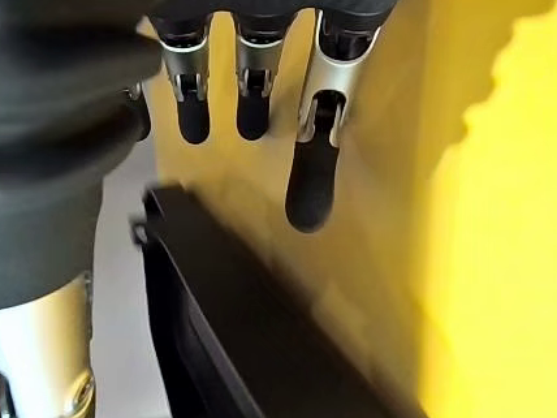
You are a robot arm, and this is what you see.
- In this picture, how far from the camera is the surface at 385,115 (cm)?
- 12.9 cm.
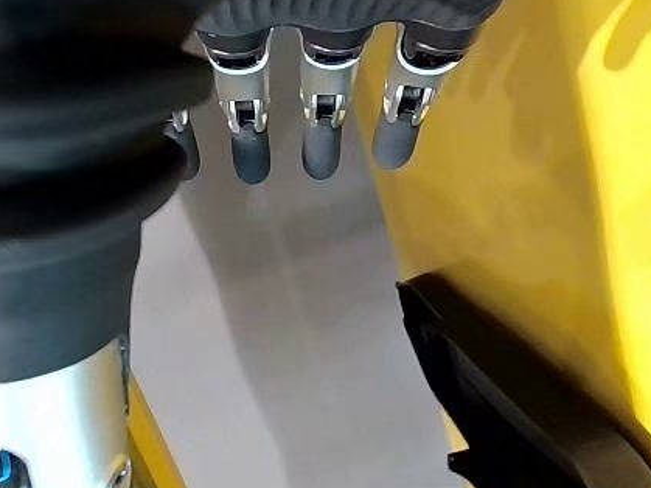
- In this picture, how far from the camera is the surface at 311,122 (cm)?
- 18.0 cm.
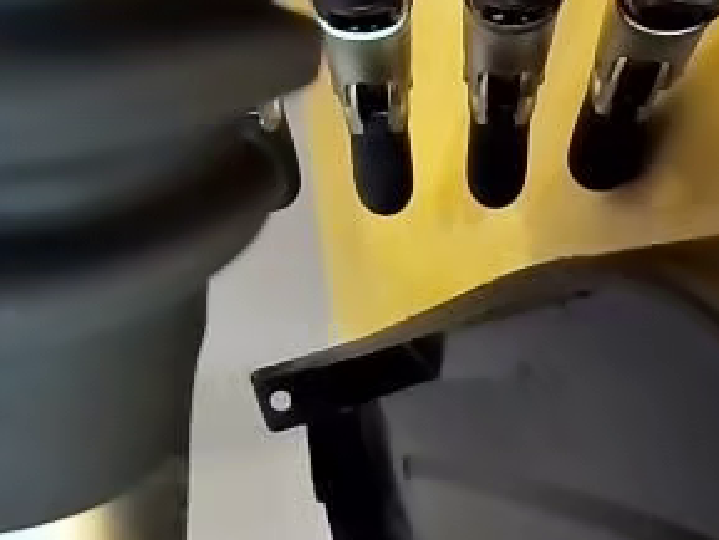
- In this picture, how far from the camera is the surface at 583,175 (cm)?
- 16.9 cm.
